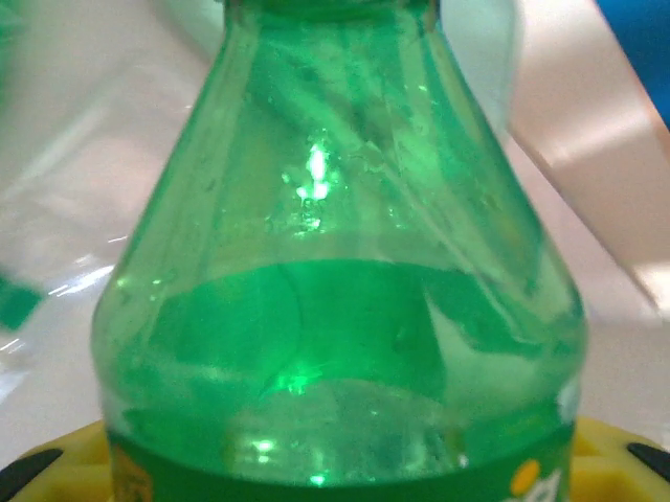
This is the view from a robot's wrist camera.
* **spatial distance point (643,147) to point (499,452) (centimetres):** 59
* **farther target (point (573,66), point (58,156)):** point (573,66)
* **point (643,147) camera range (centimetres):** 51
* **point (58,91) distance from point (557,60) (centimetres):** 48
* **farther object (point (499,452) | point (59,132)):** point (59,132)
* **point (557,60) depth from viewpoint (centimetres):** 46
